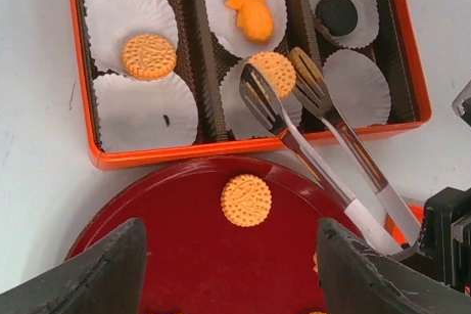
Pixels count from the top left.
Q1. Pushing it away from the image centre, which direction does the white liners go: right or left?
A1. left

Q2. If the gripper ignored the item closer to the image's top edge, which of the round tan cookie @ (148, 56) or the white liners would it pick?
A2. the round tan cookie

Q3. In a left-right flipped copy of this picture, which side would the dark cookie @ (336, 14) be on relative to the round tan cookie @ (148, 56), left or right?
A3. left

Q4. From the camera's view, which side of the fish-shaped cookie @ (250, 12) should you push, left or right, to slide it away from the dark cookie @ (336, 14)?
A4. right

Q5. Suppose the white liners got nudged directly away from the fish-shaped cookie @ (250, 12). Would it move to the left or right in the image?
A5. left

